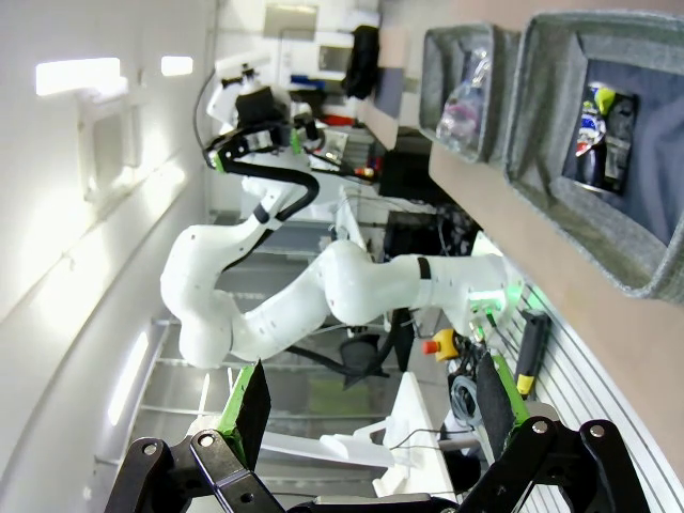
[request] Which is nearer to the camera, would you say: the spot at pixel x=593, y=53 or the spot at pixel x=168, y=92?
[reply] The spot at pixel x=593, y=53.
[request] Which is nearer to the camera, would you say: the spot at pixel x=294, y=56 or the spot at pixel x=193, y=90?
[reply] The spot at pixel x=193, y=90.
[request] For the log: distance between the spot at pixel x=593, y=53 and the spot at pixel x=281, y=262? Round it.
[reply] 473 cm.
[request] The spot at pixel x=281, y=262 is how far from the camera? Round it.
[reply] 495 cm.
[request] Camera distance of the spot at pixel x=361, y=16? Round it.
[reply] 522 cm.
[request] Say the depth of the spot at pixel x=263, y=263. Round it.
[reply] 486 cm.
